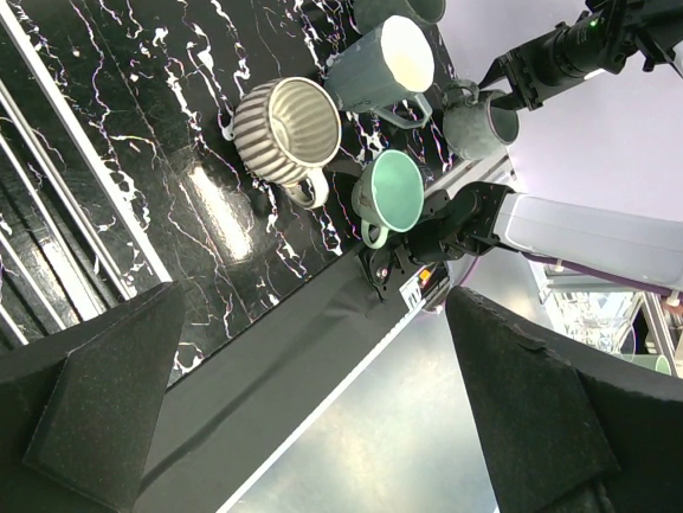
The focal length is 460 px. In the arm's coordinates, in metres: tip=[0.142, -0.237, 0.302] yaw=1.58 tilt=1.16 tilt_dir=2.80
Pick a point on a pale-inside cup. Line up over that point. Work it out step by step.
Pale-inside cup: pixel (407, 53)
Going straight down, the gripper lands at: (94, 301)
Error right in the picture ~ 0.259 m
Error up in the picture ~ 0.267 m
Picture right, in the arm's axes = (cos(yaw), sin(yaw)) = (cos(1.58), sin(1.58)) = (-0.009, 1.000)
Picture up, in the arm's axes = (-sin(yaw), cos(yaw)) = (-1.000, -0.009)
Move = error right * picture right + error up * picture up = 0.259 * (-0.009, 1.000) + 0.267 * (-1.000, -0.009) = (-0.269, 0.257) m
New position = tip + move = (0.142, -0.237) + (-0.269, 0.257) = (-0.127, 0.020) m
Distance to move = sqrt((-0.269)**2 + 0.257**2) = 0.372 m
Lined up to begin with (within 0.02 m)? 0.372 >= 0.02, so no
